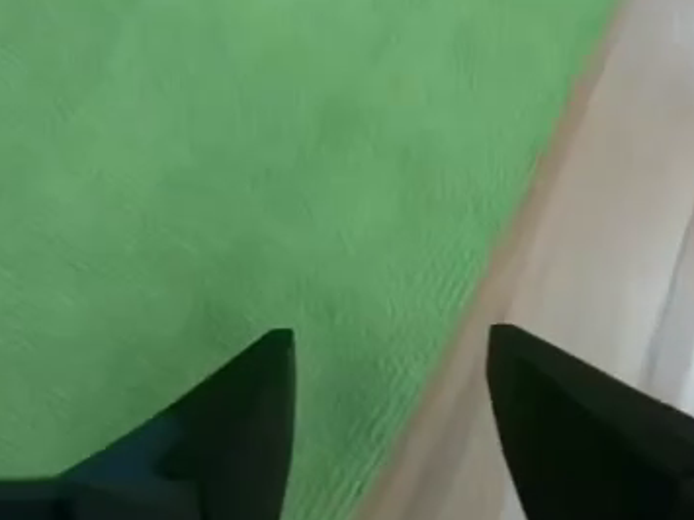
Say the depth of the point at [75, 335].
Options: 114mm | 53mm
114mm
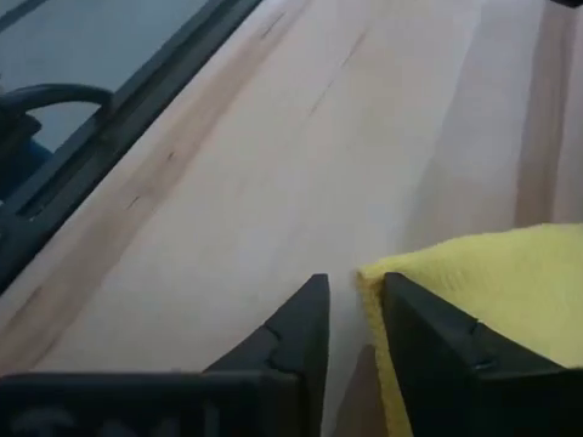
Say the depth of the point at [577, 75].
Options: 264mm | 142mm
142mm
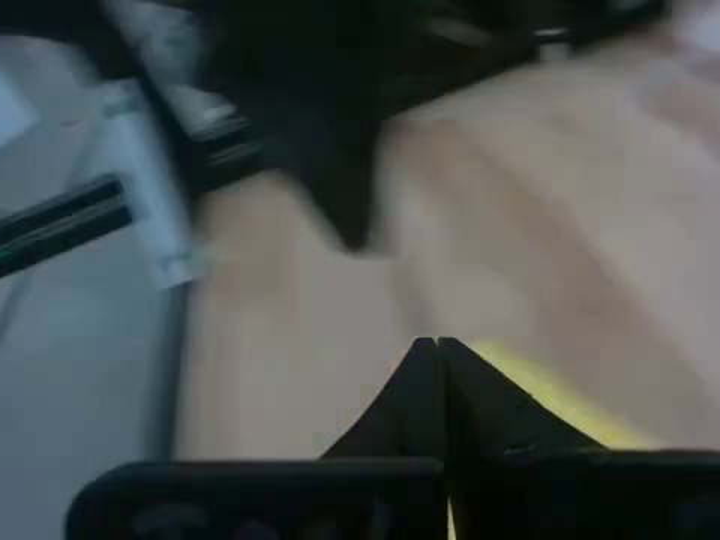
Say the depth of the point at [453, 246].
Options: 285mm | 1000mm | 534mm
285mm
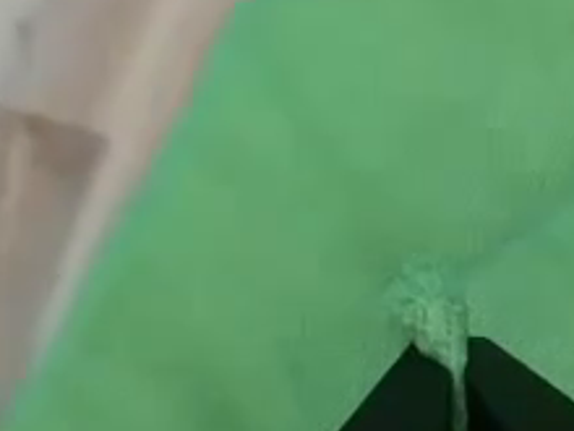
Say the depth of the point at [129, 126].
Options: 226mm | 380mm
226mm
